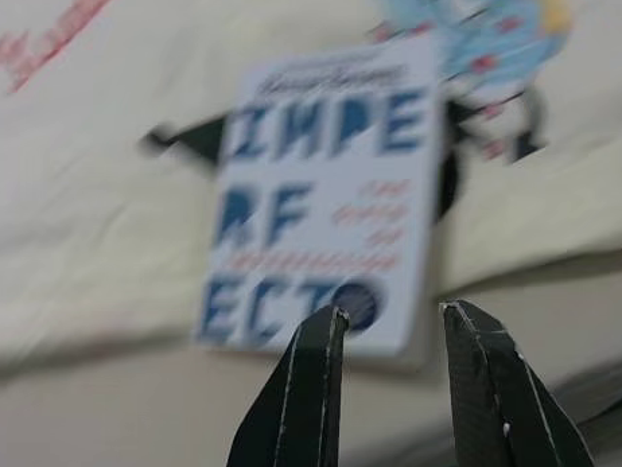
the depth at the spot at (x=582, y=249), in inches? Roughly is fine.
13 in
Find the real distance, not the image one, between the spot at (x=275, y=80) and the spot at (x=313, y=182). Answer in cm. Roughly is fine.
8 cm
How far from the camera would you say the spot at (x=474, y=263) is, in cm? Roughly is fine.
34 cm
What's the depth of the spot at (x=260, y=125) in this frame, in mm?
365 mm
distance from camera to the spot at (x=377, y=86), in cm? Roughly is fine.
35 cm
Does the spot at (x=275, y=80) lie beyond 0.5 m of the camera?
nope
